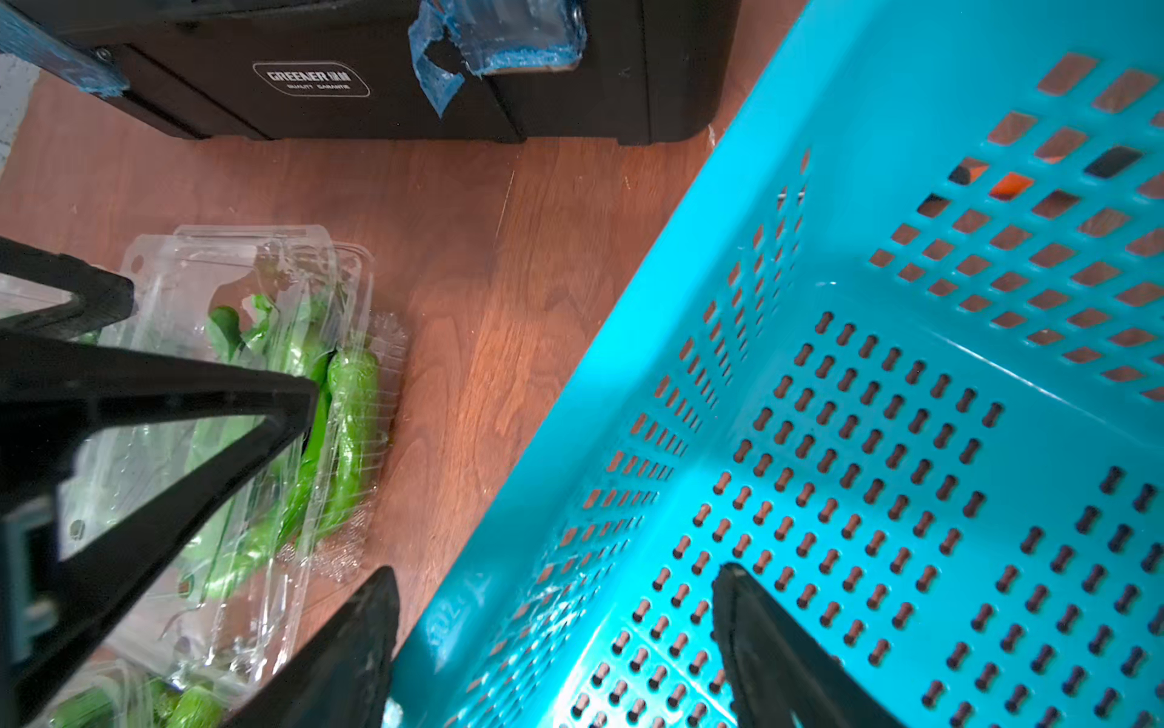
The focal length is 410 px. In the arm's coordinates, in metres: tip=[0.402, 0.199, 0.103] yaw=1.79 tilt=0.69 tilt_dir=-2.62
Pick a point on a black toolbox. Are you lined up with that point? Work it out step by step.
Black toolbox: pixel (212, 62)
Going straight down, the gripper lands at: (591, 563)
Gap right in the image ~ -0.188 m
Gap up in the image ~ 0.202 m
Image right, in the arm's axes = (cos(yaw), sin(yaw)) = (cos(1.79), sin(1.79)) = (-0.217, 0.976)
Image up, in the arm's axes = (-sin(yaw), cos(yaw)) = (-0.976, -0.217)
Move = gap right * image right + gap up * image up = -0.188 * (-0.217, 0.976) + 0.202 * (-0.976, -0.217) = (-0.156, -0.227) m
Target = tip + move = (0.402, 0.199) + (-0.156, -0.227) = (0.246, -0.028) m
Length of the move = sqrt((-0.156)**2 + (-0.227)**2) = 0.275 m
Lined up (within 0.02 m)? 0.275 >= 0.02, so no
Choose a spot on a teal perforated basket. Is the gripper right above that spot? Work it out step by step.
Teal perforated basket: pixel (858, 405)
Going straight down, the gripper lands at: (591, 563)
Gap right in the image ~ 0.096 m
Gap up in the image ~ 0.047 m
Image right, in the arm's axes = (cos(yaw), sin(yaw)) = (cos(1.79), sin(1.79)) = (-0.217, 0.976)
Image up, in the arm's axes = (-sin(yaw), cos(yaw)) = (-0.976, -0.217)
Move = gap right * image right + gap up * image up = 0.096 * (-0.217, 0.976) + 0.047 * (-0.976, -0.217) = (-0.067, 0.083) m
Target = tip + move = (0.402, 0.199) + (-0.067, 0.083) = (0.335, 0.282) m
Length of the move = sqrt((-0.067)**2 + 0.083**2) = 0.107 m
Lined up (within 0.02 m)? 0.107 >= 0.02, so no
